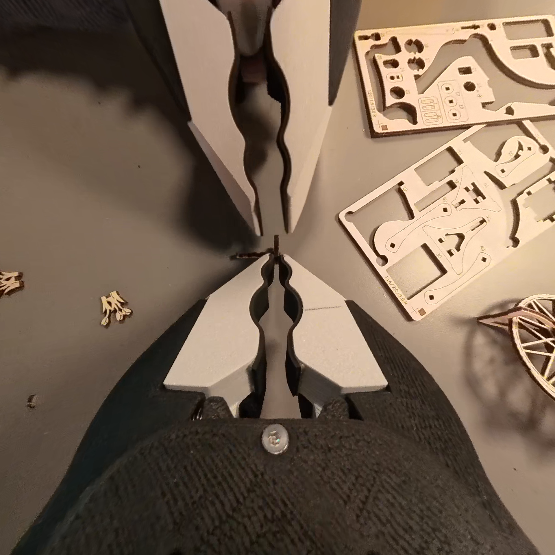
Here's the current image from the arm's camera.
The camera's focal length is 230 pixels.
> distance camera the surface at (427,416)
5.8 cm
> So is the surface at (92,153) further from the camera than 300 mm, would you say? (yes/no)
no
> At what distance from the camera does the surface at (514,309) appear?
13.6 cm
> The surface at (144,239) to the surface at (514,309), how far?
23.6 cm
